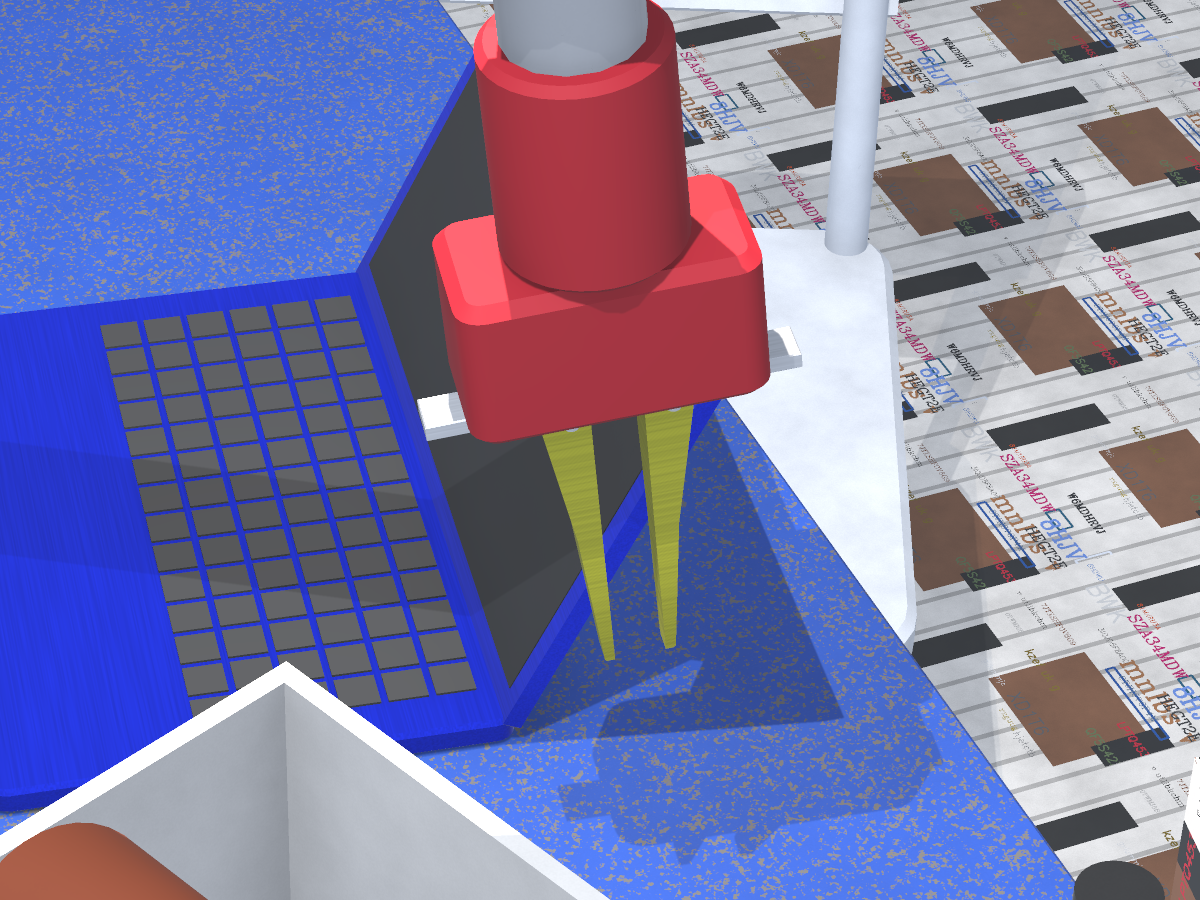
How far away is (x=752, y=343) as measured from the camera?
1257 millimetres

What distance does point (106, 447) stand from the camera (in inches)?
65.13

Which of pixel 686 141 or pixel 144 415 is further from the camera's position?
pixel 686 141

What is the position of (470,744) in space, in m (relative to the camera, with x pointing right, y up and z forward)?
(-0.050, -0.115, 1.533)

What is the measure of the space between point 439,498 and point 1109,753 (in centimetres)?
132.4

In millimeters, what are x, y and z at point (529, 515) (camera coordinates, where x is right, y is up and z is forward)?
(-28, -26, 1551)

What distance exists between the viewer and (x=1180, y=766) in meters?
2.853

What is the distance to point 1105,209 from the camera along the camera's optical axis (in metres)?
3.395

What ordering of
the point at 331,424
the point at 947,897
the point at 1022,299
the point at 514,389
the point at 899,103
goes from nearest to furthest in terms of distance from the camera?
the point at 514,389 → the point at 947,897 → the point at 331,424 → the point at 1022,299 → the point at 899,103

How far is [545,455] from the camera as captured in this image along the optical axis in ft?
5.087

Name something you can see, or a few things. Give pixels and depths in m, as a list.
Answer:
- laptop (280,507): 1.627 m

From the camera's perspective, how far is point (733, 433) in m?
1.693

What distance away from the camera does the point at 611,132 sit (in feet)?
3.903

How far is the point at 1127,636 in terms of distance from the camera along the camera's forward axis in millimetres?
2962

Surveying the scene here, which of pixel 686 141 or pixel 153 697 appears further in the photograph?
pixel 686 141

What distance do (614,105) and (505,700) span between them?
1.330 ft

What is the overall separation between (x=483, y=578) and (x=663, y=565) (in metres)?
0.247

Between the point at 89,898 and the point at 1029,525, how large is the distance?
1.930 m
